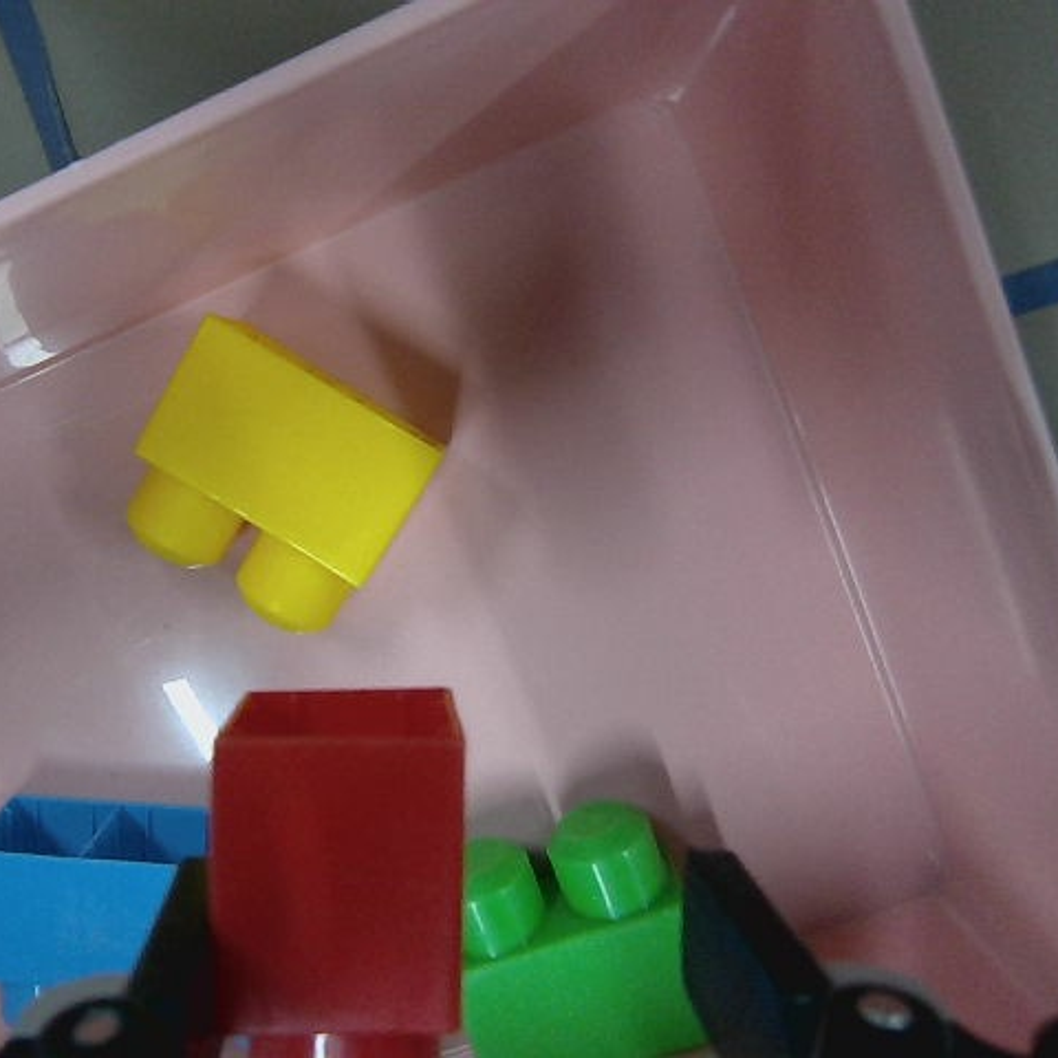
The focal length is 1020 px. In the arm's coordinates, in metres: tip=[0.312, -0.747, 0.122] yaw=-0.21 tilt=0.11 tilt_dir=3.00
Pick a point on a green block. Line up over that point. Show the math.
Green block: at (574, 964)
Going straight down, the gripper lands at: (456, 905)
Gap right in the picture ≈ 0.024 m
Gap up in the picture ≈ -0.057 m
Picture right, in the arm's axes = (cos(yaw), sin(yaw)) = (cos(-0.21), sin(-0.21)) = (0.978, -0.208)
Picture up, in the arm's axes = (-sin(yaw), cos(yaw)) = (0.208, 0.978)
Move = gap right × picture right + gap up × picture up = 0.024 × (0.978, -0.208) + (-0.057) × (0.208, 0.978) = (0.012, -0.061) m
New position = tip + move = (0.312, -0.747) + (0.012, -0.061) = (0.324, -0.808) m
Length of the move = √(0.012² + (-0.061)²) = 0.062 m
Already lined up (within 0.02 m)? 0.062 ≥ 0.02, so no
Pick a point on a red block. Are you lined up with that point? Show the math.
Red block: at (338, 783)
Going straight down, the gripper lands at: (456, 905)
Gap right in the picture ≈ -0.016 m
Gap up in the picture ≈ 0.025 m
Picture right, in the arm's axes = (cos(yaw), sin(yaw)) = (cos(-0.21), sin(-0.21)) = (0.978, -0.208)
Picture up, in the arm's axes = (-sin(yaw), cos(yaw)) = (0.208, 0.978)
Move = gap right × picture right + gap up × picture up = -0.016 × (0.978, -0.208) + 0.025 × (0.208, 0.978) = (-0.010, 0.028) m
New position = tip + move = (0.312, -0.747) + (-0.010, 0.028) = (0.302, -0.719) m
Length of the move = √((-0.010)² + 0.028²) = 0.030 m
Lined up (within 0.02 m)? 0.030 ≥ 0.02, so no
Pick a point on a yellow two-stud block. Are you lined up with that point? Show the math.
Yellow two-stud block: at (254, 439)
Going straight down, the gripper lands at: (456, 905)
Gap right in the picture ≈ -0.049 m
Gap up in the picture ≈ 0.071 m
Picture right, in the arm's axes = (cos(yaw), sin(yaw)) = (cos(-0.21), sin(-0.21)) = (0.978, -0.208)
Picture up, in the arm's axes = (-sin(yaw), cos(yaw)) = (0.208, 0.978)
Move = gap right × picture right + gap up × picture up = -0.049 × (0.978, -0.208) + 0.071 × (0.208, 0.978) = (-0.033, 0.080) m
New position = tip + move = (0.312, -0.747) + (-0.033, 0.080) = (0.279, -0.667) m
Length of the move = √((-0.033)² + 0.080²) = 0.087 m
Lined up (within 0.02 m)? 0.087 ≥ 0.02, so no
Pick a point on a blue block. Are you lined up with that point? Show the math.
Blue block: at (69, 880)
Going straight down, the gripper lands at: (456, 905)
Gap right in the picture ≈ -0.101 m
Gap up in the picture ≈ -0.038 m, ignoring height (the point only appears above the landing spot because of the viewpoint)
Picture right, in the arm's axes = (cos(yaw), sin(yaw)) = (cos(-0.21), sin(-0.21)) = (0.978, -0.208)
Picture up, in the arm's axes = (-sin(yaw), cos(yaw)) = (0.208, 0.978)
Move = gap right × picture right + gap up × picture up = -0.101 × (0.978, -0.208) + (-0.038) × (0.208, 0.978) = (-0.107, -0.016) m
New position = tip + move = (0.312, -0.747) + (-0.107, -0.016) = (0.205, -0.763) m
Length of the move = √((-0.107)² + (-0.016)²) = 0.108 m
Lined up (within 0.02 m)? 0.108 ≥ 0.02, so no
